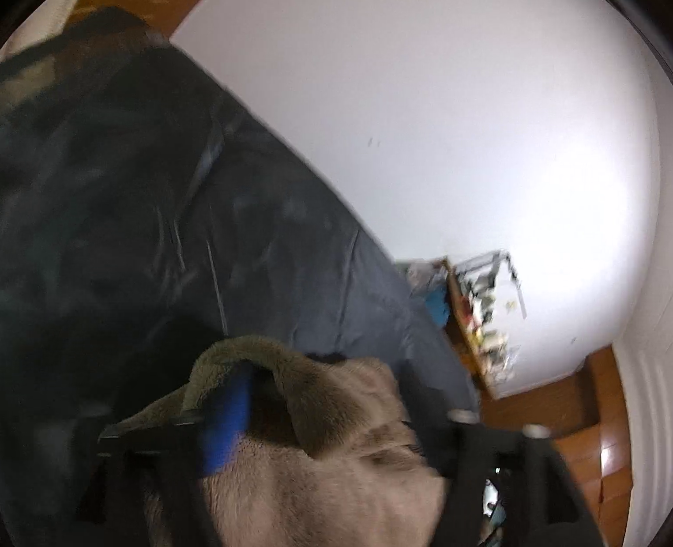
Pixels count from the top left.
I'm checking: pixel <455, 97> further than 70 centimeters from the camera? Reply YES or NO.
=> YES.
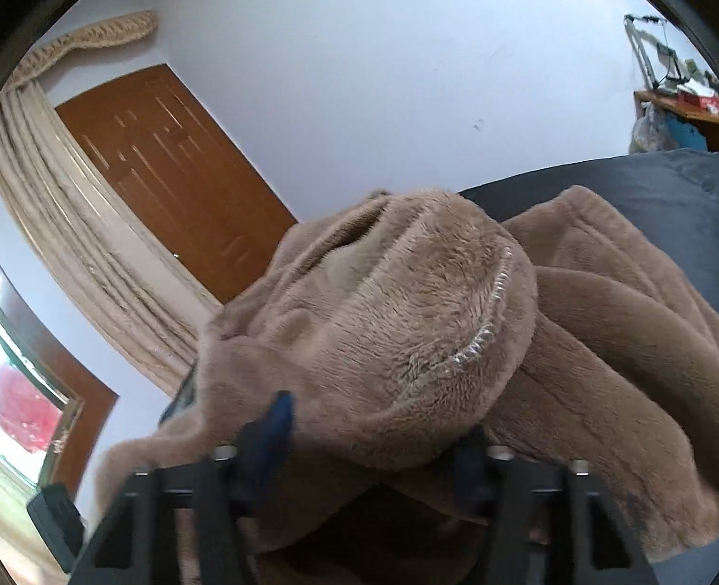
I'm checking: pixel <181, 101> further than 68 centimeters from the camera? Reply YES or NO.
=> YES.
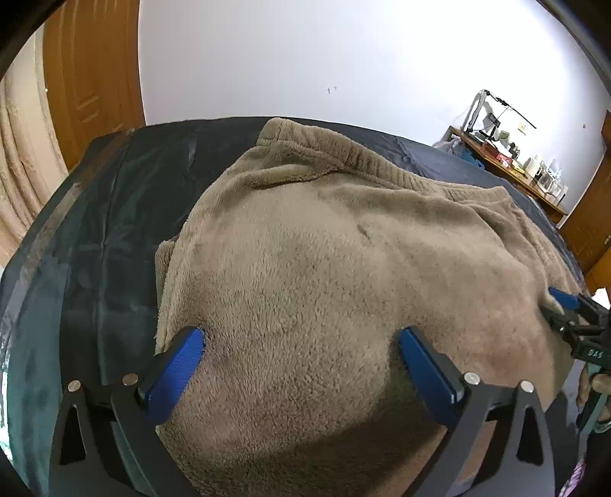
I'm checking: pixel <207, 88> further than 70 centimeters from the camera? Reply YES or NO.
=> YES.
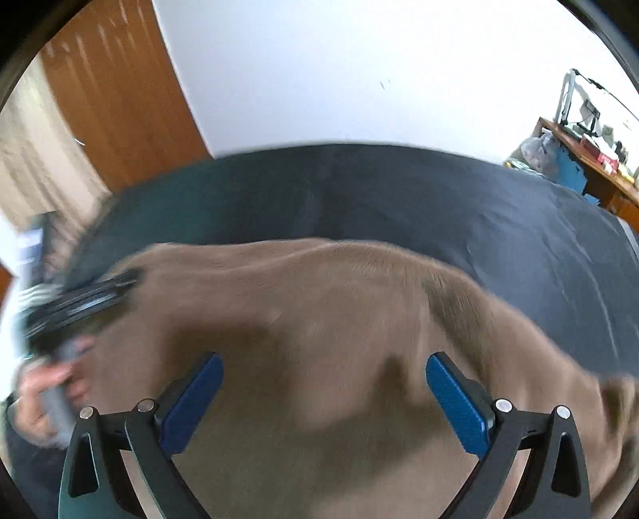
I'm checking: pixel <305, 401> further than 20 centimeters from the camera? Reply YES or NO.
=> NO.
